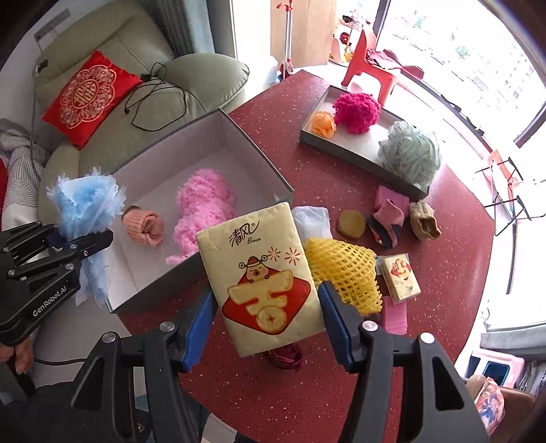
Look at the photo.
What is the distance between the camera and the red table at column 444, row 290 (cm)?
29.6 centimeters
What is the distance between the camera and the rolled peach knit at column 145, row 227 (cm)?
29.0 centimeters
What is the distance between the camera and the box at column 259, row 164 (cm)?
29.2 centimeters
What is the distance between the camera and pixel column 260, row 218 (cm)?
10.5 centimeters
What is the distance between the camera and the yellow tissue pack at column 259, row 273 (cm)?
10.1 centimeters
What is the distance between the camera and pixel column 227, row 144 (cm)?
38.1 centimeters
